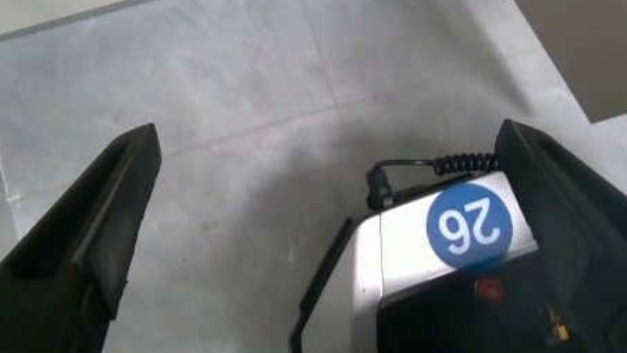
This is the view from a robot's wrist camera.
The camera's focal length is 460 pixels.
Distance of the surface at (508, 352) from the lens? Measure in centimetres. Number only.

45.2

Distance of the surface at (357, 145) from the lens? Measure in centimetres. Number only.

73.2

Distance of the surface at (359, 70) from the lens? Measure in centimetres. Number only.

75.0

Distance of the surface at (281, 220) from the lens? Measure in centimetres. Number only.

70.6

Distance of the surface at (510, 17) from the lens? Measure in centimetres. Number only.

79.2

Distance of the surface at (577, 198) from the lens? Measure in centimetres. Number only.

9.8

